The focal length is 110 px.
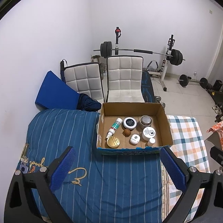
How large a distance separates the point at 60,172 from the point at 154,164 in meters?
0.490

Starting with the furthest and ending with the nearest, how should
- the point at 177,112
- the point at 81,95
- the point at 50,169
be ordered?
the point at 177,112 > the point at 81,95 > the point at 50,169

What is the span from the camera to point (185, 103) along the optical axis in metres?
1.656

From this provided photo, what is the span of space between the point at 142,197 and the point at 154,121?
0.433m

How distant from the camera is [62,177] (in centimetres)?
7.5

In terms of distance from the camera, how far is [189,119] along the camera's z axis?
0.584 meters

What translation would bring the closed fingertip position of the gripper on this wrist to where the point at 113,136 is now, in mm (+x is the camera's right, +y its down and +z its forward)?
(3, 83, 392)

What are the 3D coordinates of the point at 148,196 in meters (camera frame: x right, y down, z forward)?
(0.165, 0.386, 0.337)

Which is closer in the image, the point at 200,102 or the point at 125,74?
the point at 125,74

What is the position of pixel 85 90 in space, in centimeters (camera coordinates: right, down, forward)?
(-28.5, -22.6, 108.7)

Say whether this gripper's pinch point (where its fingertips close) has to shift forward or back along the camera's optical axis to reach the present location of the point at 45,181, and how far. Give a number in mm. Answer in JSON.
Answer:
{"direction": "back", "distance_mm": 76}

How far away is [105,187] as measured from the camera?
385mm

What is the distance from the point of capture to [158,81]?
2.085 meters

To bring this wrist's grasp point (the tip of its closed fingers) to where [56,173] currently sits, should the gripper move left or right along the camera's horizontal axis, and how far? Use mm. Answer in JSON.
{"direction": "left", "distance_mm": 53}

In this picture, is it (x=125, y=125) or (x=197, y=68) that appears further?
(x=197, y=68)

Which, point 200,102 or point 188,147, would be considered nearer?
point 188,147

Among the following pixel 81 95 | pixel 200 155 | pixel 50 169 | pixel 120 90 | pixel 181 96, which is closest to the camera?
pixel 50 169

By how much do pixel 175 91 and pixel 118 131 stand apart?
1.912 meters

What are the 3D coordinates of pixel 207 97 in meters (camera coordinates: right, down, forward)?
(2.334, -0.386, 1.769)

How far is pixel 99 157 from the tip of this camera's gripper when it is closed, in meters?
0.404

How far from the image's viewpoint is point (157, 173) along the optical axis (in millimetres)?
407

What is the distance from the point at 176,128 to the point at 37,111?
0.959 metres

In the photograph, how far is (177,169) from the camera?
2.61 inches

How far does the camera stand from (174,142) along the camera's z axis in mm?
493

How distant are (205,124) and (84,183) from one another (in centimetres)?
205.5

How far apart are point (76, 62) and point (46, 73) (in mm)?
640

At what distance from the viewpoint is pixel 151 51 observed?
5.000ft
